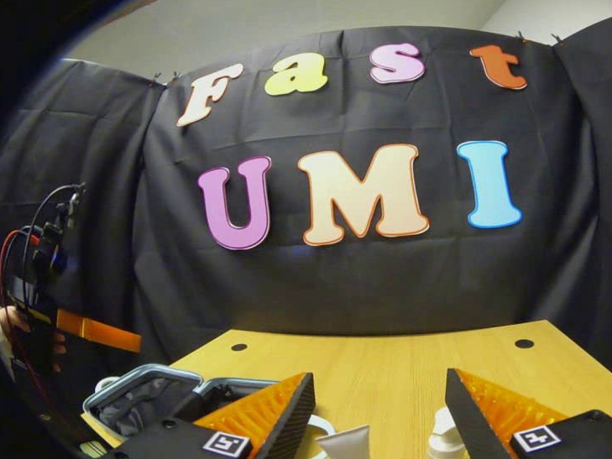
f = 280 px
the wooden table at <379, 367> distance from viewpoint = 57.3cm
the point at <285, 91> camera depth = 87.6cm
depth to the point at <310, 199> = 80.8cm
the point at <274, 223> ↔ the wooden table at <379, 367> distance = 56.4cm
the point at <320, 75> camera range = 84.4cm
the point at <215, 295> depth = 92.9cm
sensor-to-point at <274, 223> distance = 84.2cm
